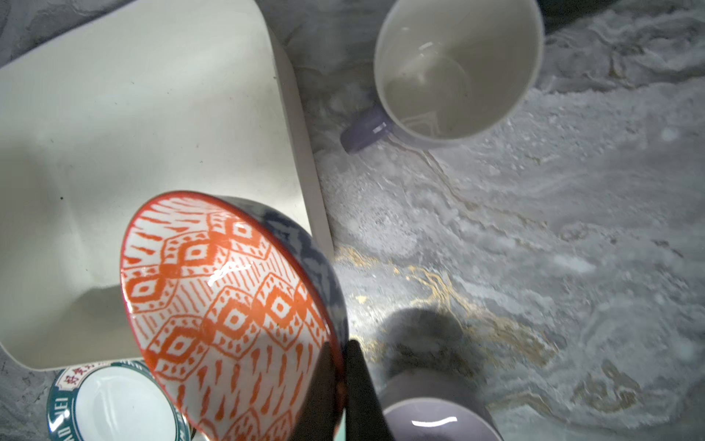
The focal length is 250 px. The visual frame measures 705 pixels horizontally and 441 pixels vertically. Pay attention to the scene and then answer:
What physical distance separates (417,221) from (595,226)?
147 mm

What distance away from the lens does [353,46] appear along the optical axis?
0.223m

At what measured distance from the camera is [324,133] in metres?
0.239

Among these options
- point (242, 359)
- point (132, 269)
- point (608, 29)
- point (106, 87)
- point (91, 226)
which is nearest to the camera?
point (132, 269)

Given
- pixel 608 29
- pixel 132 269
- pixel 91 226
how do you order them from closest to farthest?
1. pixel 132 269
2. pixel 608 29
3. pixel 91 226

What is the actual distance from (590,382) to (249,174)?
37.8 cm

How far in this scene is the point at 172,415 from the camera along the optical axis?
28.8 cm

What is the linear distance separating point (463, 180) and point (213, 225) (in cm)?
20.5

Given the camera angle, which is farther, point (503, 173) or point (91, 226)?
point (91, 226)

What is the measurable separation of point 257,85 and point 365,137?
0.141m

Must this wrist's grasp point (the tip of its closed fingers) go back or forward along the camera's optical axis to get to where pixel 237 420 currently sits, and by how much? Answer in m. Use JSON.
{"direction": "forward", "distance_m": 0.033}

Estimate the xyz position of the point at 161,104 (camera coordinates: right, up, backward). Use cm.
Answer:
(-19.1, 11.0, -26.2)

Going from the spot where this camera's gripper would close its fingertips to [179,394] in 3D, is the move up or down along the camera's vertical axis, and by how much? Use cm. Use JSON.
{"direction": "down", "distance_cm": 3.8}

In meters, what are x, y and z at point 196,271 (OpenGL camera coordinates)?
(-0.081, -0.030, -0.140)

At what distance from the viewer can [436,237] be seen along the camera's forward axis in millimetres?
236

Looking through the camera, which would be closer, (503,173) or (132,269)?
(132,269)

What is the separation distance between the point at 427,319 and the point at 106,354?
32.1 cm

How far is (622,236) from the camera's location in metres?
0.208

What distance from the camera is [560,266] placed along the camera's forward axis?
0.723 ft

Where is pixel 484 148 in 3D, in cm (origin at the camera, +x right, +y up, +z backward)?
(12.7, 5.4, -21.7)

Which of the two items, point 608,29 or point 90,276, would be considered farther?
point 90,276

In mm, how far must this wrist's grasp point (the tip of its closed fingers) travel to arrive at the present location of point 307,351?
56

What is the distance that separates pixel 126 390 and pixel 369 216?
0.350 meters

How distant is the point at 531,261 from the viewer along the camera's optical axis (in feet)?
0.735

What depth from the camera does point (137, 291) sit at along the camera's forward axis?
0.123 m

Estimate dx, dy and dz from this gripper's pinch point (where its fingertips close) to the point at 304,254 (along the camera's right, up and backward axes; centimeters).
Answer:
(-1.1, 3.8, 1.1)

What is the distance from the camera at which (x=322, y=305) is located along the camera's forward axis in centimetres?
7.7
